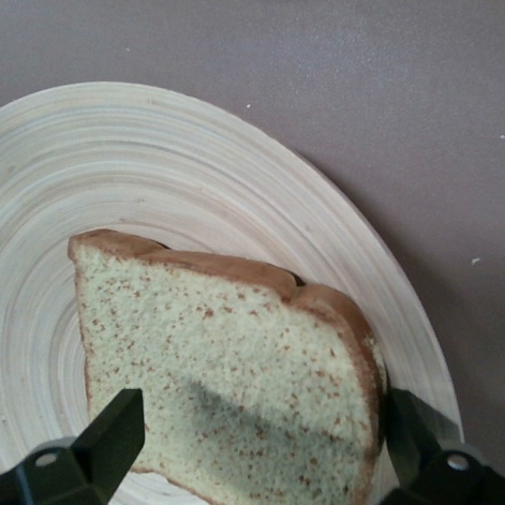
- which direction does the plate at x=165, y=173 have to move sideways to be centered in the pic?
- Right.
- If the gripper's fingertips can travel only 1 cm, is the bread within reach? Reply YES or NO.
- NO.
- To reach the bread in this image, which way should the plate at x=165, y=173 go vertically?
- Down.
